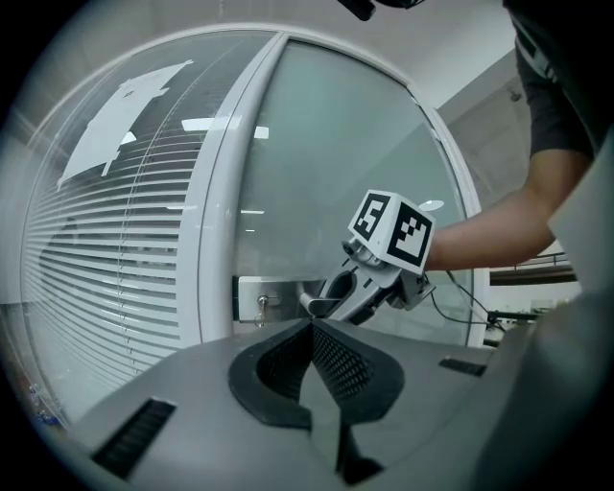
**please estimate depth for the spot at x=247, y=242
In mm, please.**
230

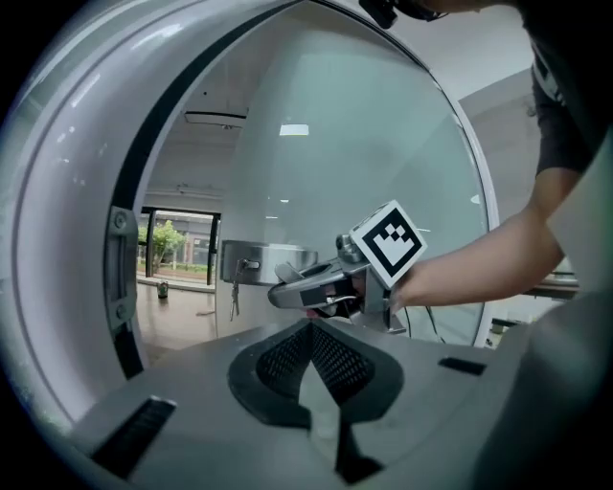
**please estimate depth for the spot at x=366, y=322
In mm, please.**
148

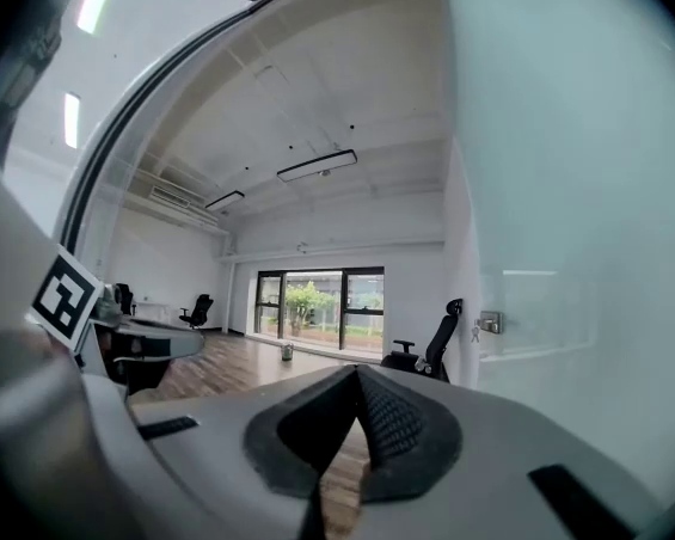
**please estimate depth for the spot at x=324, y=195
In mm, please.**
3705

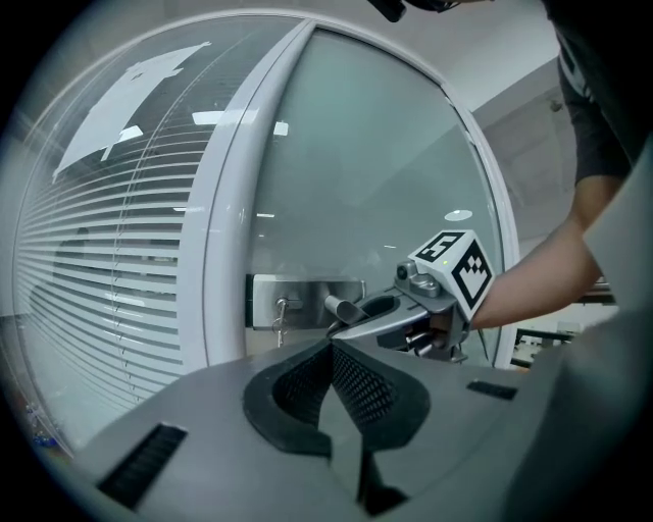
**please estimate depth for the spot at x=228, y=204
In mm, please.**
152

